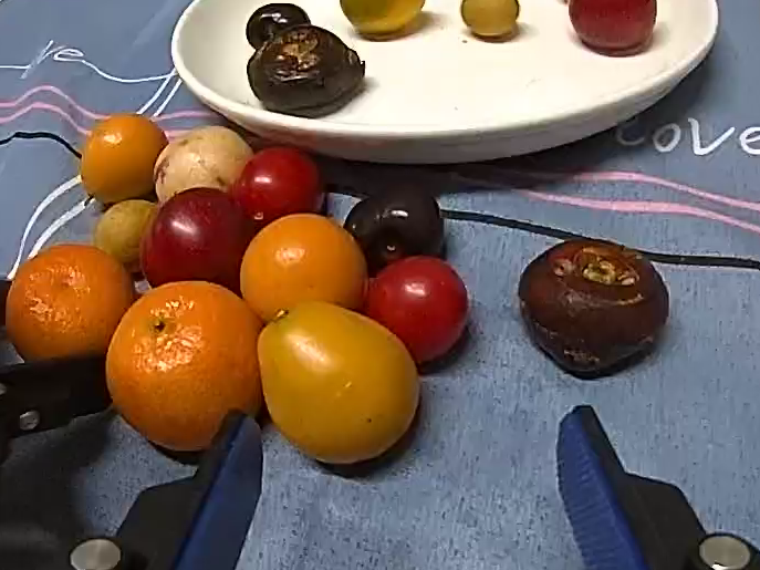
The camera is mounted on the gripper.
First claim: the yellow tomato at (340, 380) is closer to the camera than the small yellow fruit at (124, 225). Second claim: the small yellow fruit at (124, 225) is closer to the camera than the yellow tomato at (340, 380). Which should be accepted, the second claim or the first claim?

the first claim

After turning the printed photo 360 degrees, which side of the small yellow fruit at (124, 225) is the dark brown wrinkled fruit at (591, 300) on, left or right?

right

If the small yellow fruit at (124, 225) is struck on the side facing away from the dark brown wrinkled fruit at (591, 300), which way does it get knocked from the camera's view, left or right?

right

When a scanner sweeps this picture from top to bottom, does it reach the yellow tomato at (340, 380) earlier than the small yellow fruit at (124, 225)?

no

